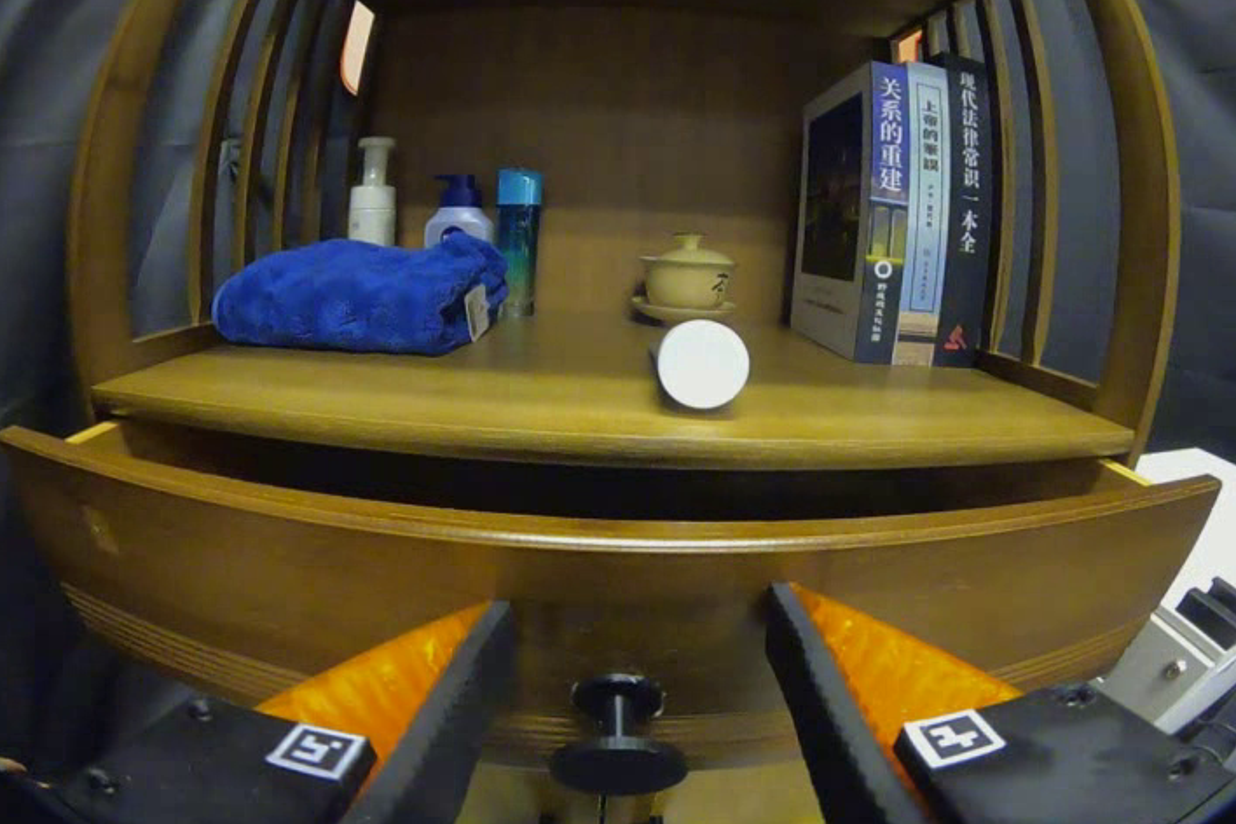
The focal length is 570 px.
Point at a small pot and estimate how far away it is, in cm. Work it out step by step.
Location: (686, 274)
Edges: (646, 270), (732, 270)
Span in pixels = 732 - 646 = 86 px
Real span: about 7.5 cm
Distance = focal length * real span / span in pixels = 570 * 7.5 / 86 = 49.7 cm
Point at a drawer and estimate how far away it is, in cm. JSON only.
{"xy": [245, 580], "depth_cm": 15.0}
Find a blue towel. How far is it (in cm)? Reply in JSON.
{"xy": [353, 297], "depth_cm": 31.2}
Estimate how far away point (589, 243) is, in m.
0.575
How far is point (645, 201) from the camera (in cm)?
56.1
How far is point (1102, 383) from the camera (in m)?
0.249
